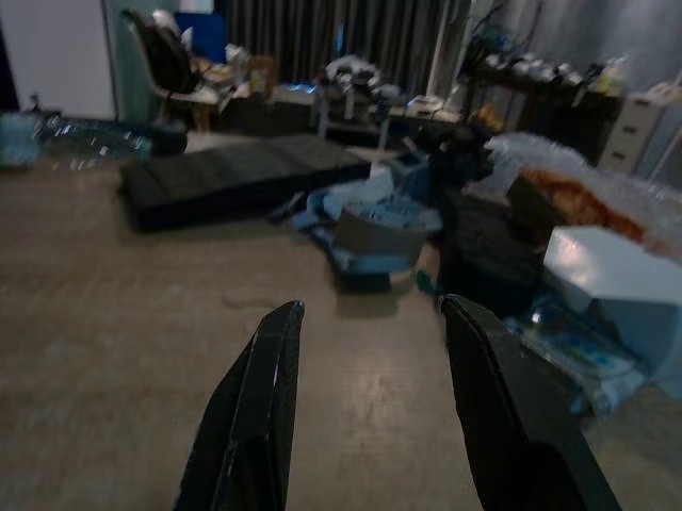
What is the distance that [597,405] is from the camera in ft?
0.802

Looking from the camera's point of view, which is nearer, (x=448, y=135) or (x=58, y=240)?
(x=58, y=240)

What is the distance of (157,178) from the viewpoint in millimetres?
406

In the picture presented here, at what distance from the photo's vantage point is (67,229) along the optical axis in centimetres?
35.4

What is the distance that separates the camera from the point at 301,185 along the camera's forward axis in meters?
0.440

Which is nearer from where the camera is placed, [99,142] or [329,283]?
[329,283]

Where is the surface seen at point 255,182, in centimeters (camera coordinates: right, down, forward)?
(-8.2, -6.2, 41.4)

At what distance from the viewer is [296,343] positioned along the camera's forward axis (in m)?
0.103

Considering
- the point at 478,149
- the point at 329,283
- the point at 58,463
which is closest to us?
the point at 58,463

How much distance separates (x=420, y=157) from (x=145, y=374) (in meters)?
0.414

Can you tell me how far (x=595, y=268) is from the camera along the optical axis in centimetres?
27.5

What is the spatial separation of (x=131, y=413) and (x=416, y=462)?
13.5 centimetres

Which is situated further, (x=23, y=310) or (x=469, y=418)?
(x=23, y=310)

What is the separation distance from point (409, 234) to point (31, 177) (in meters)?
0.383

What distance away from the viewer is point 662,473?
0.701 ft

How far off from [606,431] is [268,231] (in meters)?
0.287

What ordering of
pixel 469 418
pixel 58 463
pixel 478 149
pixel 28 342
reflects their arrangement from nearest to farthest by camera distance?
1. pixel 469 418
2. pixel 58 463
3. pixel 28 342
4. pixel 478 149

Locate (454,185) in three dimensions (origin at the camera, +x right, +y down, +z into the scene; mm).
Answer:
(137, -74, 524)

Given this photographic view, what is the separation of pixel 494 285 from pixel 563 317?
0.049 meters

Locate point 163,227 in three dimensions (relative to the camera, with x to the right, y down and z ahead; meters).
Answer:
(-0.155, -0.018, 0.378)

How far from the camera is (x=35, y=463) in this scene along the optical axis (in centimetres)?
17.7

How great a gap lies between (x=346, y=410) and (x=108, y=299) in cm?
16.9

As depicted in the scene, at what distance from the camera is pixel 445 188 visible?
17.75 inches
